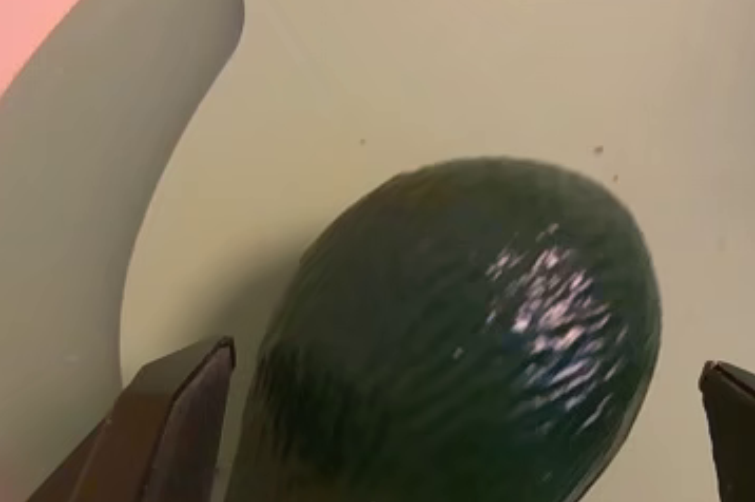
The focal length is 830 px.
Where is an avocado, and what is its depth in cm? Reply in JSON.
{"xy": [454, 365], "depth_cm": 11.2}
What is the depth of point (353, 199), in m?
0.180
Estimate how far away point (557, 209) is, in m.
0.118
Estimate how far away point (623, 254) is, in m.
0.119
